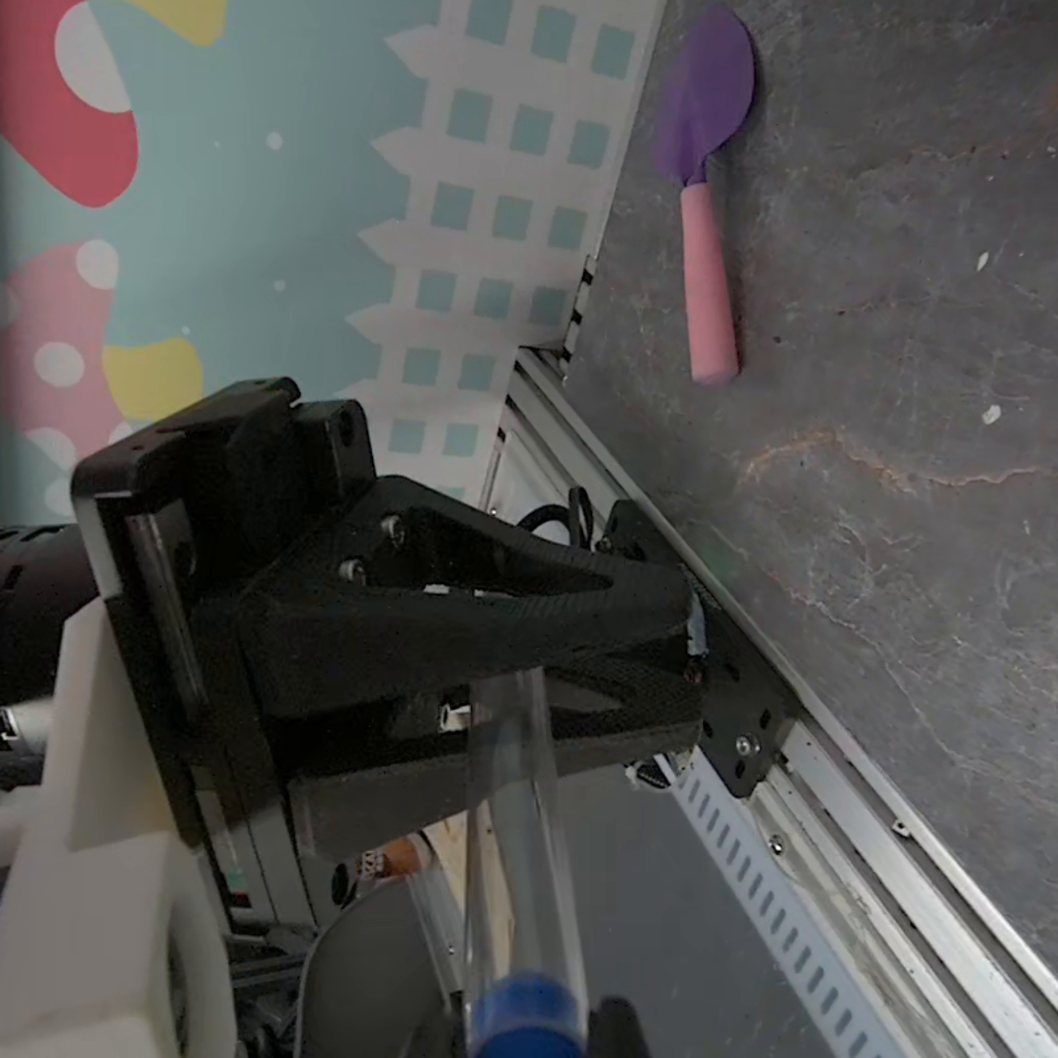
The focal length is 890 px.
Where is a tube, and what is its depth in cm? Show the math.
Location: (521, 924)
Endpoints: (466, 956), (578, 952)
Span in pixels = √((578 - 466)² + (956 - 952)²) = 112 px
True span ≈ 1.3 cm
Depth = focal length · true span / span in pixels = 890 · 1.3 / 112 = 10.3 cm
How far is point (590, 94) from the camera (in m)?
0.661
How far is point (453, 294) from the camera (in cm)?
70.6
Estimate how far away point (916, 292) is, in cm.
39.4
